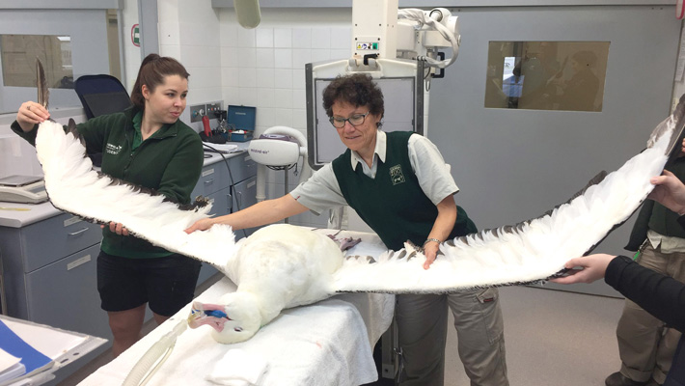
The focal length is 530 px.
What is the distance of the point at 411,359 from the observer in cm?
210

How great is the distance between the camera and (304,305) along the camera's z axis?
160cm

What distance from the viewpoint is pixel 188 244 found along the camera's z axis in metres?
1.78

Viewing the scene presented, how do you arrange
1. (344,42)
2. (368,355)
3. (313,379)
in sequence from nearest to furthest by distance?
(313,379), (368,355), (344,42)

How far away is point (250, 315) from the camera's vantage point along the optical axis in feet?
4.51

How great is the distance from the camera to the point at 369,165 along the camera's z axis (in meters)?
1.91

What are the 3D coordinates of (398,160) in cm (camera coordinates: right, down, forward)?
(20, -12, 188)

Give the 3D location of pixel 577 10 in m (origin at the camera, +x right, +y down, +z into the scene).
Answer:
(1.59, -1.24, 3.58)

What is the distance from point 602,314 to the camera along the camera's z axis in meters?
3.62

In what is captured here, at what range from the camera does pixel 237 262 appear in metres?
1.58

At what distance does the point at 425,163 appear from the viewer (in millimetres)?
1837

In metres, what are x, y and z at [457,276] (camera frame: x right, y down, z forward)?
(0.32, 0.23, 1.48)

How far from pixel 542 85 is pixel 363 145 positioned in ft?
8.03

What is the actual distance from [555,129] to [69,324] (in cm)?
330

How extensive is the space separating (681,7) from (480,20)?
1211 millimetres

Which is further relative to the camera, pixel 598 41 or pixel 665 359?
pixel 598 41

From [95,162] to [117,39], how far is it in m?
1.25

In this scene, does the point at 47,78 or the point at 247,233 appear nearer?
the point at 47,78

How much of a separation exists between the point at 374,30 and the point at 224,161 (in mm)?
1962

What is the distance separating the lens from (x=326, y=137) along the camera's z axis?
2730 mm

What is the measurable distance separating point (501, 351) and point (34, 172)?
2.70 meters

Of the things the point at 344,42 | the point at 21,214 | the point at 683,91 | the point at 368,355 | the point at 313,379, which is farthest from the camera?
the point at 344,42

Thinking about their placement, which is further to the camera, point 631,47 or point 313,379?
point 631,47
